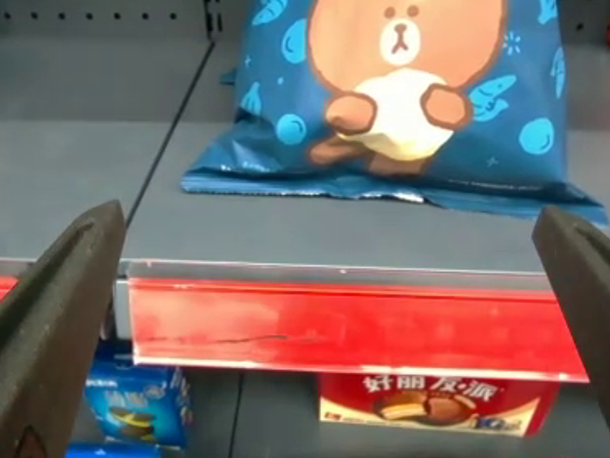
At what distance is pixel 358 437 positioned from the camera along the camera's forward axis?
0.628 m

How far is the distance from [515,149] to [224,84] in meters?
0.221

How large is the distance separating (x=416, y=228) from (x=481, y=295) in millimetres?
46

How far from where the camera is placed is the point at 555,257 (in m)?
0.116

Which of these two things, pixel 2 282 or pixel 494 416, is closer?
pixel 2 282

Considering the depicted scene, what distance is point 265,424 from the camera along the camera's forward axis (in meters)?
0.637

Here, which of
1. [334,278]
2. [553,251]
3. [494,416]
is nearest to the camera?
[553,251]

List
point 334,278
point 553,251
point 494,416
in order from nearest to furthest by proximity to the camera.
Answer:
point 553,251 < point 334,278 < point 494,416

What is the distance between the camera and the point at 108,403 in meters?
0.562

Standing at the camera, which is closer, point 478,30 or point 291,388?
point 478,30

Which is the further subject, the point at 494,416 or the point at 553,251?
the point at 494,416

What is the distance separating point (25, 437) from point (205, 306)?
0.567ft

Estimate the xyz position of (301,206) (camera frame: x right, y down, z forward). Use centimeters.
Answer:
(-0.2, -1.1, 27.9)

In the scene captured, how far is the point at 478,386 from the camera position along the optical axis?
1.937 ft

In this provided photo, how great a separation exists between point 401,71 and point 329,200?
74 mm

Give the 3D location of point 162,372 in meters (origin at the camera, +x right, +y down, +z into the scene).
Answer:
(-0.146, 0.147, 0.541)

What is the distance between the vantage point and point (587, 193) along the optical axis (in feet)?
0.956

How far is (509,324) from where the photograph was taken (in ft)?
0.796

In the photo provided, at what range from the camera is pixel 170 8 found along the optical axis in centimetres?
48.7

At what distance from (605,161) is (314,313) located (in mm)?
204

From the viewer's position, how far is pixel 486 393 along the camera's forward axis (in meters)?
0.603

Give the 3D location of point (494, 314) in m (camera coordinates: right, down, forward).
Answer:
(0.085, 0.039, 0.242)

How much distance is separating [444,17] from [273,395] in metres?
0.528
